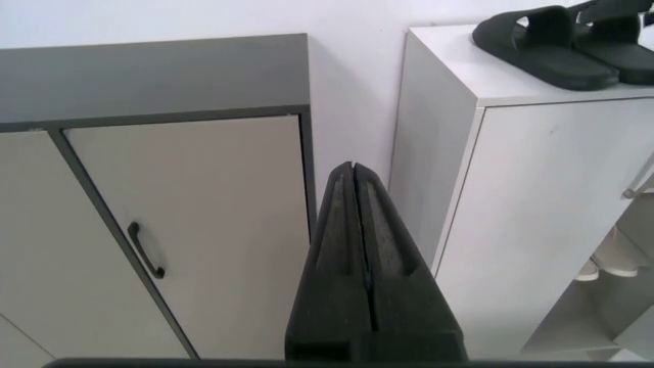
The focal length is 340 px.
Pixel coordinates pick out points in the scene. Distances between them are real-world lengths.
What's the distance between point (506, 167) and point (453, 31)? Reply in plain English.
roughly 0.240 m
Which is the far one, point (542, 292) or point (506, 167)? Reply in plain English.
The more distant is point (542, 292).
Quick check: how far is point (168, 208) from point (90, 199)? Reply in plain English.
I'd say 0.085 m.
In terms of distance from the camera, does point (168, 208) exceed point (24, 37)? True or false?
False.
